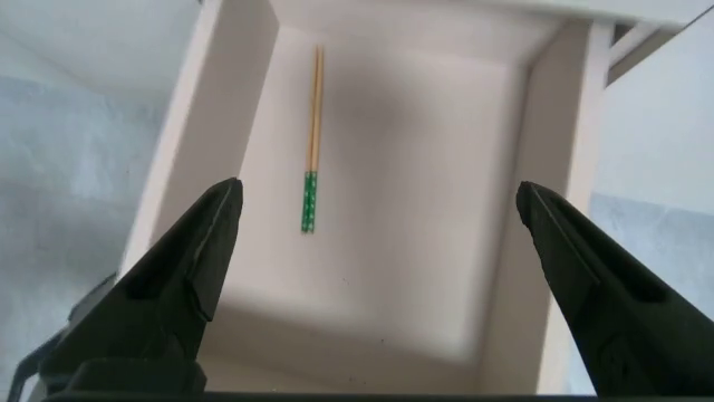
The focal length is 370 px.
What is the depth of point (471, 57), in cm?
42.1
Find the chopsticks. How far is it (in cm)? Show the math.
Location: (310, 141)
Opposite edges: (307, 233), (320, 45)
Apparent size = √((320 − 307)² + (233 − 45)²) = 188 px
Physical size ≈ 22.3 cm
Distance from the camera = focal length × physical size ÷ apparent size = 370 × 22.3 ÷ 188 = 43.9 cm
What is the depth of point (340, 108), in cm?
43.2
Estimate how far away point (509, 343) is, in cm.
32.7
